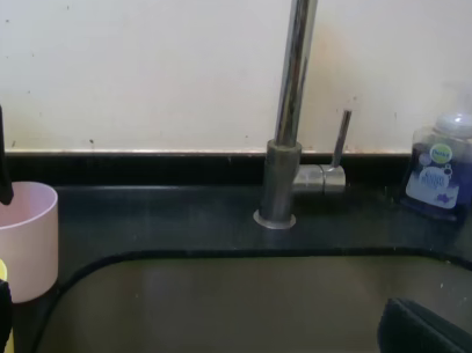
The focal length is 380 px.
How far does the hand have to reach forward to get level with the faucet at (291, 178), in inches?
It's 11.2 in.
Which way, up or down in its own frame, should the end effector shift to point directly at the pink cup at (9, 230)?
Shift down.
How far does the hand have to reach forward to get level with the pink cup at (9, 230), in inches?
It's 5.9 in.
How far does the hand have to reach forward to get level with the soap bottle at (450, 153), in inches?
It's 12.6 in.
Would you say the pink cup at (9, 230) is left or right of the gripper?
Pretty sure it's left.
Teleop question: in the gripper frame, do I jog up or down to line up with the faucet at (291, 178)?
Move down.
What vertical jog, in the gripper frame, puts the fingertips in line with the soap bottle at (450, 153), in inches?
Move 4.2 in down.
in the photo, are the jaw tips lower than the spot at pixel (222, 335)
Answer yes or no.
No.
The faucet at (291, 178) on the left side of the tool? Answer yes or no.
No.
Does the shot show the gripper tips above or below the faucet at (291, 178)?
The gripper tips appear below the faucet at (291, 178) in the shot.
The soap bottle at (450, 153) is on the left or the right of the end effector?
Right, I think.
